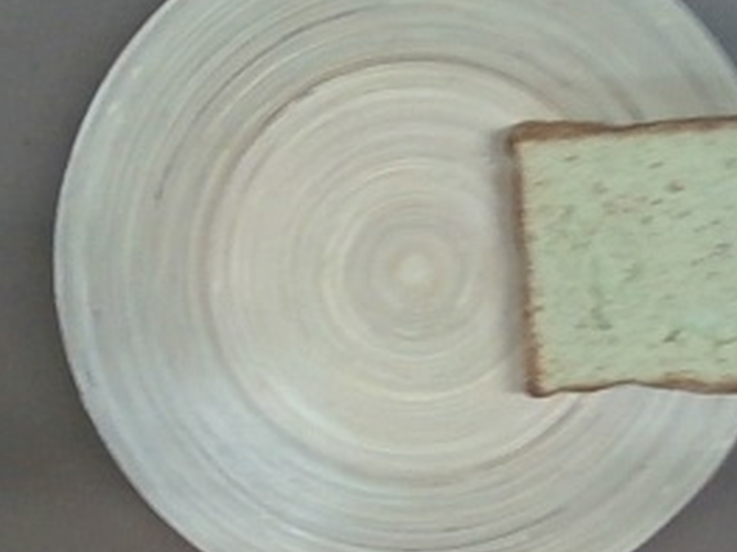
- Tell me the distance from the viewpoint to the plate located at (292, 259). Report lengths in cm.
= 47.9
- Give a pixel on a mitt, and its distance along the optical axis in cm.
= not visible
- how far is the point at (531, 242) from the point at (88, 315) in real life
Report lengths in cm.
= 18.8
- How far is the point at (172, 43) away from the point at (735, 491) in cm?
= 32.6
